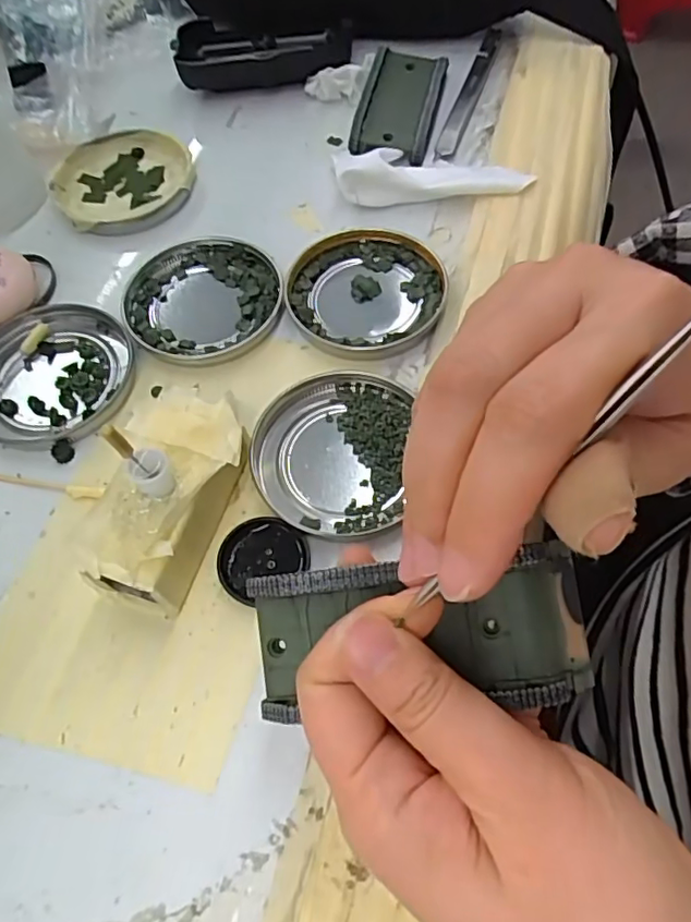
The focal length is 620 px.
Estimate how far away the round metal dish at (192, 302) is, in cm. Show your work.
Opposite edges: (122, 301), (283, 301)
Physical span ~ 8.2 cm
Apparent span = 283 - 122 = 161 px
Depth = focal length * physical span / apparent span = 620 * 8.2 / 161 = 31.6 cm
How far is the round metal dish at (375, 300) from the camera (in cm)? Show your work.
Opposite edges: (285, 291), (447, 291)
Physical span ~ 8.2 cm
Apparent span = 447 - 285 = 162 px
Depth = focal length * physical span / apparent span = 620 * 8.2 / 162 = 31.4 cm
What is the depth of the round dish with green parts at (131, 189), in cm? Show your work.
Opposite edges: (49, 182), (194, 182)
Physical span ~ 8.4 cm
Apparent span = 194 - 49 = 145 px
Depth = focal length * physical span / apparent span = 620 * 8.4 / 145 = 35.9 cm
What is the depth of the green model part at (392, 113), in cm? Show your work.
Opposite edges: (387, 47), (360, 154)
Physical span ~ 6.6 cm
Apparent span = sqrt((387 - 360)**2 + (154 - 47)**2) = 110 px
Depth = focal length * physical span / apparent span = 620 * 6.6 / 110 = 37.2 cm
